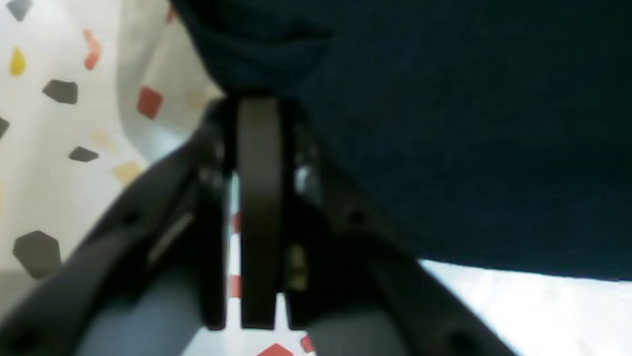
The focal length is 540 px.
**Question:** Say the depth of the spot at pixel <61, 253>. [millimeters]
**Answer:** ~155mm.

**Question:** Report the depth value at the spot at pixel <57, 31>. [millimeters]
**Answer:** ~155mm.

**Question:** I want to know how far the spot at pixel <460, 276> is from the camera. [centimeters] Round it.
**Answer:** ~16cm.

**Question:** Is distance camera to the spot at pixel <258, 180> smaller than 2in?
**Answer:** No.

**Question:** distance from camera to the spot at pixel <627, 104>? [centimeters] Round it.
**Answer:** ~17cm.

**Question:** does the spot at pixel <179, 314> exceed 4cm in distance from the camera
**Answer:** Yes.

